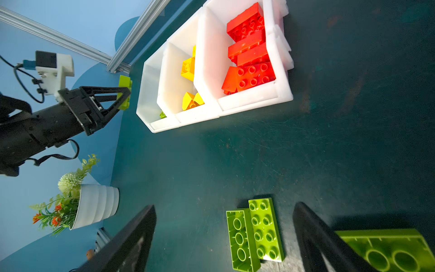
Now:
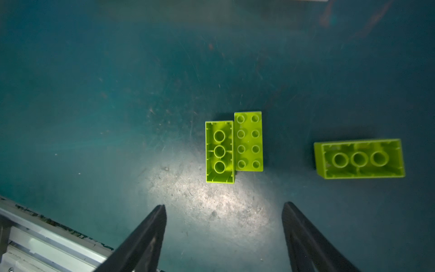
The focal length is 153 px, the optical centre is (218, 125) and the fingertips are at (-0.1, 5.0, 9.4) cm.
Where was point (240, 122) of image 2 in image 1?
[252, 209]
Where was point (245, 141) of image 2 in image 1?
[260, 228]
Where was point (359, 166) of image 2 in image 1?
[381, 271]
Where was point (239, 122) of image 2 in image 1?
[252, 210]
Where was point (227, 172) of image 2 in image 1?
[248, 260]
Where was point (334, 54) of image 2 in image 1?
[323, 134]
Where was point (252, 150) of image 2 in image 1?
[266, 238]
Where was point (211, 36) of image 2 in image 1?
[226, 138]
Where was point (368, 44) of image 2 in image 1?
[355, 118]
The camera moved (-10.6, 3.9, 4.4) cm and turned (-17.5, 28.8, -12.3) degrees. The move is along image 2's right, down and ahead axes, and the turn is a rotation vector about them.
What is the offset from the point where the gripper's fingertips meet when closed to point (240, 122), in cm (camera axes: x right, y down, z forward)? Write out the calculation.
Match in image 1: (252, 209)
Lens distortion: small
Without the rotation = (252, 209) rotated by (17.5, -28.8, 12.3) degrees = (161, 154)
Parallax in x = 161 − 240 = -79 px
Pixels from centre = 161 − 218 = -57 px
Depth = (focal length × move right − pixels from centre × move ahead) ÷ parallax = (153 × (-10.6) − (-57) × 4.4) ÷ (-79) = (-1621.8 − (-250.8)) ÷ (-79) = -1371 ÷ (-79) = 17.4 cm
Right of the camera = (x − centre x) × depth ÷ focal length = (240 − 218) × 17.4 ÷ 153 = 2.5 cm
Down from the camera = (y − centre y) × depth ÷ focal length = (122 − 125) × 17.4 ÷ 153 = -0.3 cm
From the fingertips = (right, down, depth) − fingertips = (2.5, -0.3, 17.4) − (-0.1, 5.0, 9.4) = (2.6, -5.3, 8.0) cm
Between the fingers? no
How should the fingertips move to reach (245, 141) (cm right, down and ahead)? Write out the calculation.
Match in image 1: (260, 228)
Lens distortion: small
Without the rotation = (260, 228) rotated by (17.5, -28.8, 12.3) degrees = (165, 169)
Parallax in x = 165 − 245 = -80 px
Pixels from centre = 165 − 218 = -53 px
Depth = (focal length × move right − pixels from centre × move ahead) ÷ parallax = (153 × (-10.6) − (-53) × 4.4) ÷ (-80) = (-1621.8 − (-233.2)) ÷ (-80) = -1388.6 ÷ (-80) = 17.4 cm
Right of the camera ≈ 3.2 cm
Down from the camera ≈ 1.7 cm
From the fingertips = (right, down, depth) − fingertips = (3.2, 1.7, 17.4) − (-0.1, 5.0, 9.4) = (3.3, -3.3, 8.0) cm
Between the fingers? no
